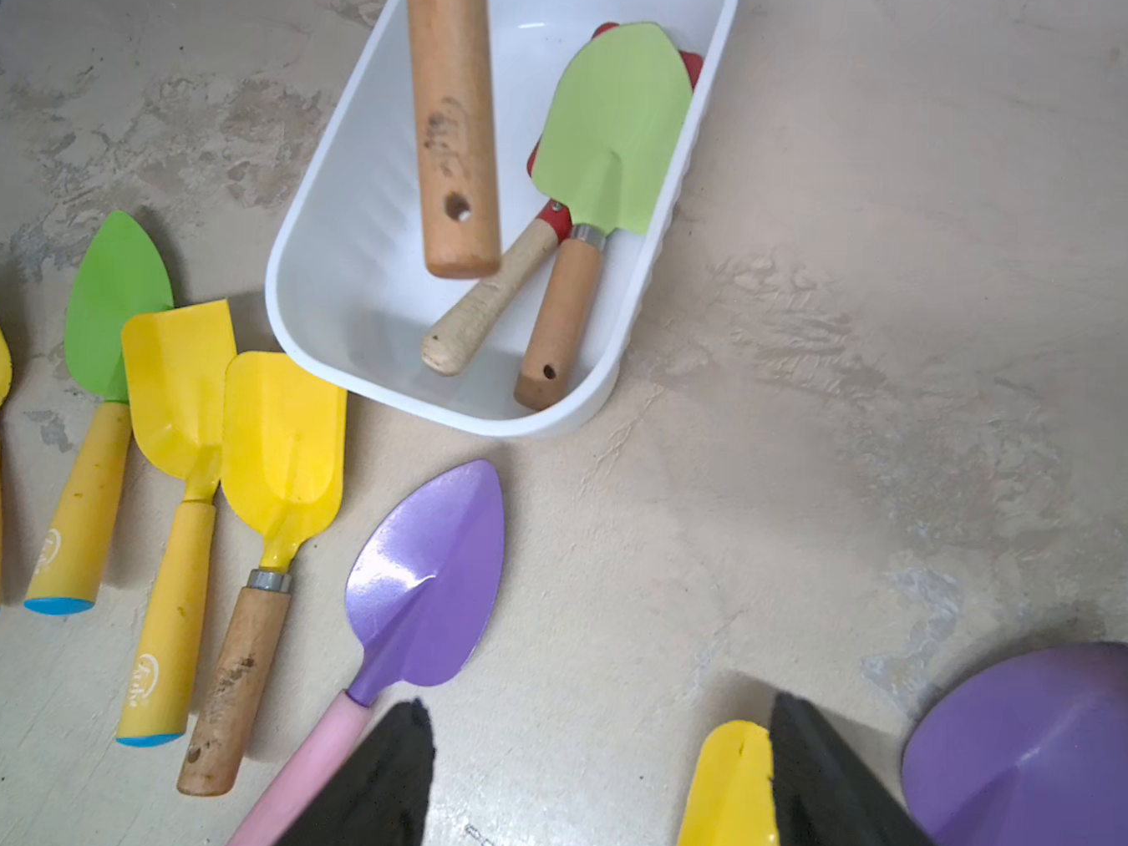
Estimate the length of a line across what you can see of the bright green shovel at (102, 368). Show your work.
Actual size ~ 20.2 cm
Endpoints: (39, 612), (140, 227)
Apparent size = sqrt((140 - 39)**2 + (612 - 227)**2) = 398 px
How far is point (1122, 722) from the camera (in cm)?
21.2
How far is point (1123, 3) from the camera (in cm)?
29.9
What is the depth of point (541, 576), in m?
0.270
